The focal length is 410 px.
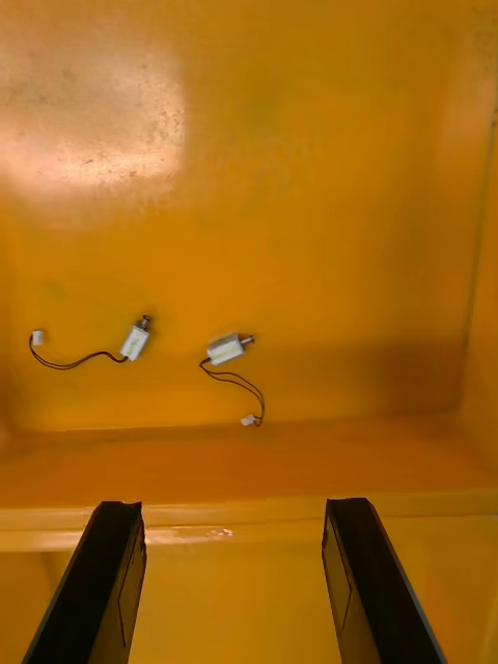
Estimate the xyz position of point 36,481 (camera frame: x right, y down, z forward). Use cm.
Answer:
(-11.8, 9.3, 23.6)

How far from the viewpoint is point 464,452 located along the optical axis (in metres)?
0.235

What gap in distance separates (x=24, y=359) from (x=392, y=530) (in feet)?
0.789

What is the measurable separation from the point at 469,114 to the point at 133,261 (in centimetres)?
19.6

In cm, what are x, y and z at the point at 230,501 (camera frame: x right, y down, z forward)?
(-0.4, 9.5, 21.4)

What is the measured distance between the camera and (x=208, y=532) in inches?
8.67

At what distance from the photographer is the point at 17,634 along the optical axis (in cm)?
28.6

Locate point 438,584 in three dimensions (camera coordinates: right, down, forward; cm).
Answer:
(15.0, 19.8, 30.3)

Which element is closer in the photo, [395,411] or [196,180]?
[196,180]

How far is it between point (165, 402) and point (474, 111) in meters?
0.241

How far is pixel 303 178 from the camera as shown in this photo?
0.220 meters

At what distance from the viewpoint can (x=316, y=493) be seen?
21.4cm

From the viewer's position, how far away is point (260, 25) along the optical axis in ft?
0.648

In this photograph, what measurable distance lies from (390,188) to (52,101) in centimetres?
18.4

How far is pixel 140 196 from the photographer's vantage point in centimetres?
22.4

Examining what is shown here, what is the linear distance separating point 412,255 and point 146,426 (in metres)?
0.198

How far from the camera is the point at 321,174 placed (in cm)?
22.0

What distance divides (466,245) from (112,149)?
0.203 meters

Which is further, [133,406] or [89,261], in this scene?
[133,406]

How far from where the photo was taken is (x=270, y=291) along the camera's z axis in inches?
9.48

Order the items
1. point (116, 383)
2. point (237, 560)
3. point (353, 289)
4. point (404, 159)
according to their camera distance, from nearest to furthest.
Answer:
1. point (404, 159)
2. point (353, 289)
3. point (116, 383)
4. point (237, 560)

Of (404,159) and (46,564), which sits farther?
(46,564)

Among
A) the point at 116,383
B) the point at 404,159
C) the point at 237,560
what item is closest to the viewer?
the point at 404,159
